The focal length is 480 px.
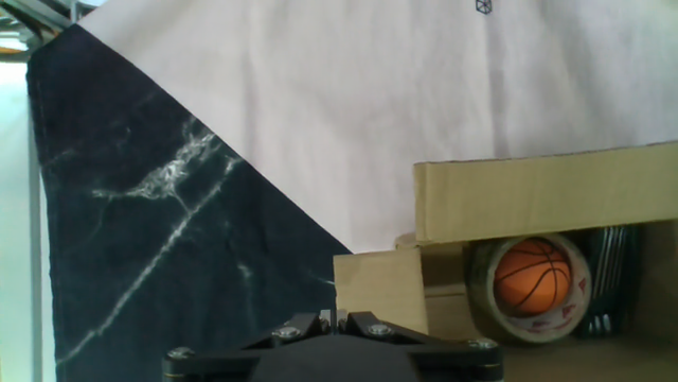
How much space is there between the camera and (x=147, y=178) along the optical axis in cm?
44.6

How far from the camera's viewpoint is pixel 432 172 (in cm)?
28.0

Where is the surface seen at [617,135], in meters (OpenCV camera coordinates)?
(0.254, -0.047, 0.446)

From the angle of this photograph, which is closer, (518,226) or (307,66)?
(518,226)

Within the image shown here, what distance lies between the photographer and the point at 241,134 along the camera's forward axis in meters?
0.446

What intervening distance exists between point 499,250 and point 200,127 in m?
0.285

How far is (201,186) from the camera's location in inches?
17.53

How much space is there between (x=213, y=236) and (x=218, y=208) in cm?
2.6

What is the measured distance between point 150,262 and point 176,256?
2.4 centimetres

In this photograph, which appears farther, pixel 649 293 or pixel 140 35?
pixel 140 35

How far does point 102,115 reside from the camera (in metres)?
0.447

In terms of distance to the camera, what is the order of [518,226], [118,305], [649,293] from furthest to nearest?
1. [118,305]
2. [649,293]
3. [518,226]

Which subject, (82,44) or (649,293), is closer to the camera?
(649,293)

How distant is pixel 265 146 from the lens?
1.462ft

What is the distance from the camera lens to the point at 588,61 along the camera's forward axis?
447 millimetres

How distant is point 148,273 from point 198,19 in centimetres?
23.9

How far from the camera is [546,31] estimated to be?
17.60 inches

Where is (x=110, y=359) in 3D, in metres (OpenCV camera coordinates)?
(-0.212, 0.157, 0.440)

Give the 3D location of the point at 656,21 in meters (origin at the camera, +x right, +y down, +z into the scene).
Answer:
(0.293, -0.153, 0.447)

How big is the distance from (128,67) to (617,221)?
42.0 centimetres

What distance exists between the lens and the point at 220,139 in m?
0.446

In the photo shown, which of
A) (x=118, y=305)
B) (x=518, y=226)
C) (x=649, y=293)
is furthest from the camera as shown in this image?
(x=118, y=305)

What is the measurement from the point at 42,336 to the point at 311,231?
26.4 cm
